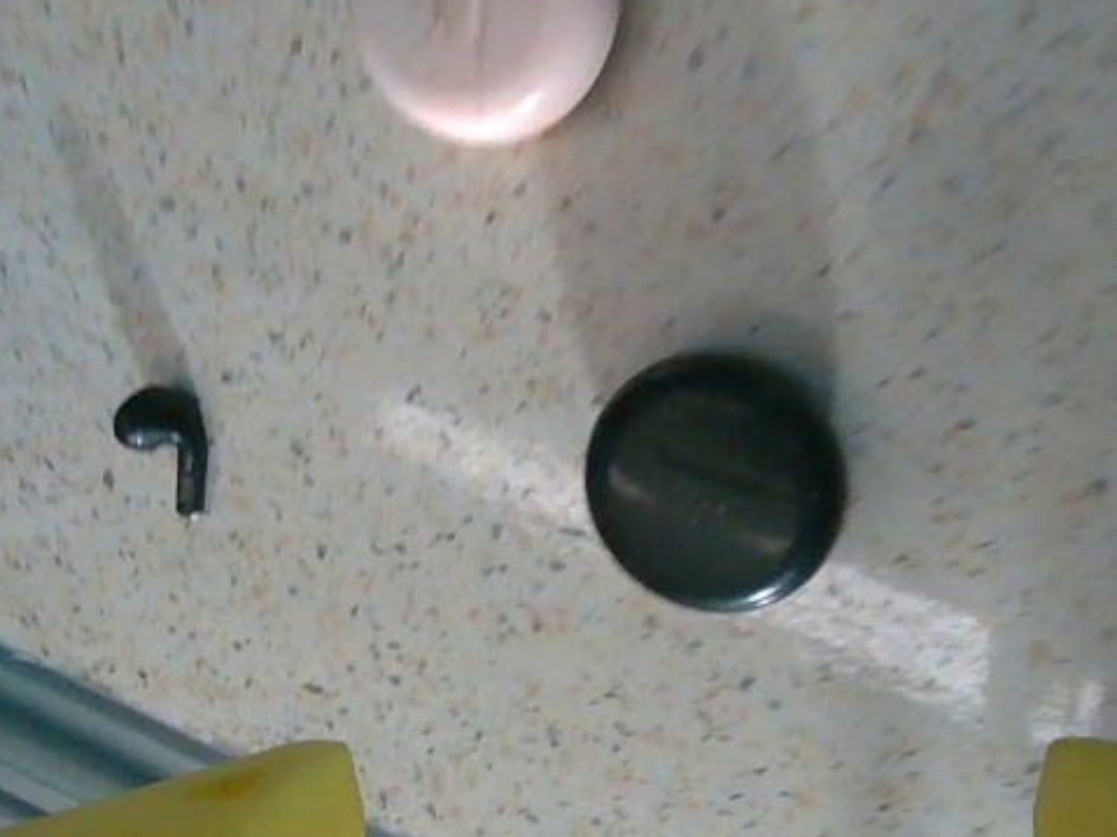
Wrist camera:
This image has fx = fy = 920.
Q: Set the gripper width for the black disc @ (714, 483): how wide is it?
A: 1.9 inches
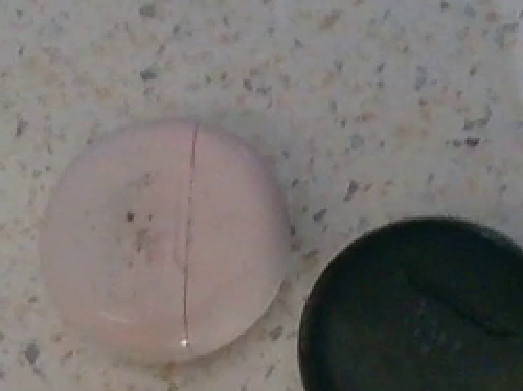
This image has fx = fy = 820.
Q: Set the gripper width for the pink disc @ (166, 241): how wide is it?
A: 1.9 inches
